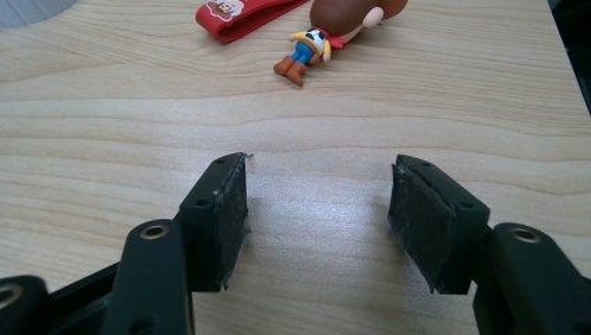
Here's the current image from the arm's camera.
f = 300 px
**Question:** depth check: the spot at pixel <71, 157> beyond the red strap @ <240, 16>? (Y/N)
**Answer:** N

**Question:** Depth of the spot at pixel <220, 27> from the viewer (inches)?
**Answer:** 5.6 inches

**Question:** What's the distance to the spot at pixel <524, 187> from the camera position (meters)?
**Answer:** 0.116 meters

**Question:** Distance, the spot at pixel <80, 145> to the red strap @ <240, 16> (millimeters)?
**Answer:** 91 millimeters

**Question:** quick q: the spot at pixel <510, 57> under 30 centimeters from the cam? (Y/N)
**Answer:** Y

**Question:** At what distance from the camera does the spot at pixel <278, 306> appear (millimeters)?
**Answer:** 94 millimeters

